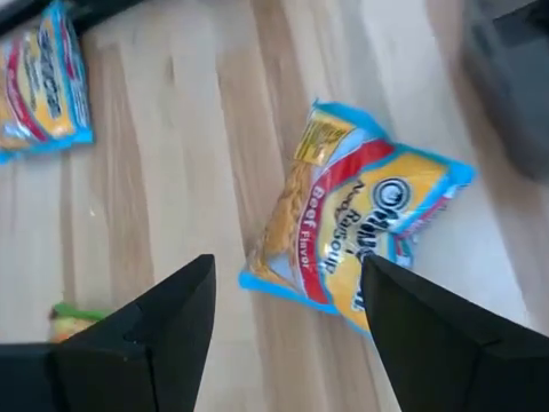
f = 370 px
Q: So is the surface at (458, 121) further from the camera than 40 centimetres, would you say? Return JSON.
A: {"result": false}
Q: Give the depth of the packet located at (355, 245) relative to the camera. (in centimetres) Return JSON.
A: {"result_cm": 22.2}
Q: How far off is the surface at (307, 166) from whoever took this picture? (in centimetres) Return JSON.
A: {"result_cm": 24.6}
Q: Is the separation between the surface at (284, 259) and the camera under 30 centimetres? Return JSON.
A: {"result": true}
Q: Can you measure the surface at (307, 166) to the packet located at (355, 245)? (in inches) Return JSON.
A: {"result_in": 2.4}
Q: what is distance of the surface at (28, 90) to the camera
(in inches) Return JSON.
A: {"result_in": 14.1}
